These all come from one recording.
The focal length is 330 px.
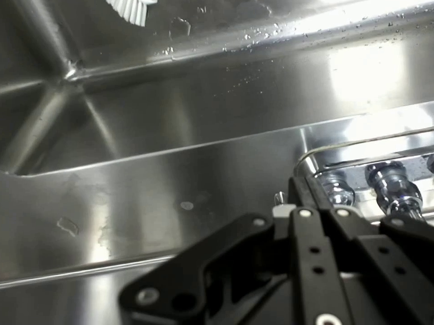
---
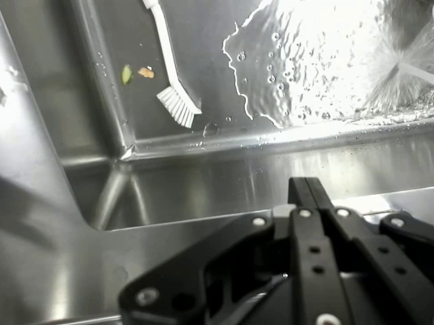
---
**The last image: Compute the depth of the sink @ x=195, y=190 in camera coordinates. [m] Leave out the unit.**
0.435

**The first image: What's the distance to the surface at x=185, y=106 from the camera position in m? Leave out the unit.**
0.312

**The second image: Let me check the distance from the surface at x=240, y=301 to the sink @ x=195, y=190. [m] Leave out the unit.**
0.324

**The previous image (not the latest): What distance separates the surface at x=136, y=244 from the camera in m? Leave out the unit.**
0.343

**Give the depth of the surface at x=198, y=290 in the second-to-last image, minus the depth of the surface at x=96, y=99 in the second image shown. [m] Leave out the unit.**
-0.359

